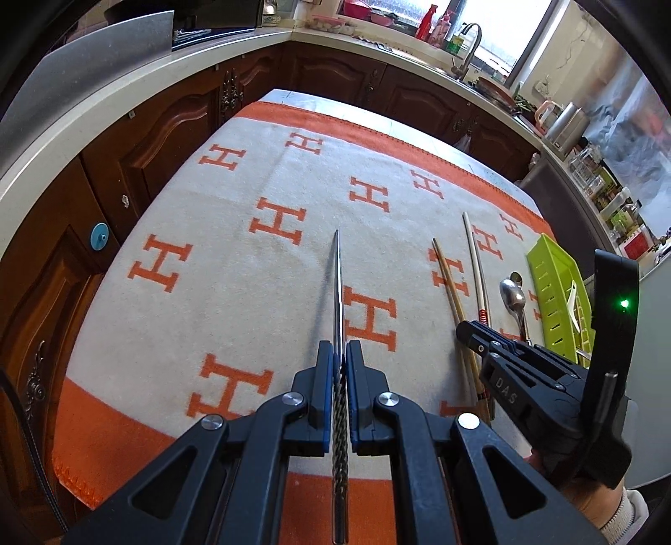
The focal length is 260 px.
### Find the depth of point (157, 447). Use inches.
4.3

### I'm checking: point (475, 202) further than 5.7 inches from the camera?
Yep.

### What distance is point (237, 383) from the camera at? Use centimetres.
14.9

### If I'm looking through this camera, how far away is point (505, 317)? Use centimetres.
24.3

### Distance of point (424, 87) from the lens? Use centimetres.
67.9

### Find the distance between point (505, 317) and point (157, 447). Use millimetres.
340

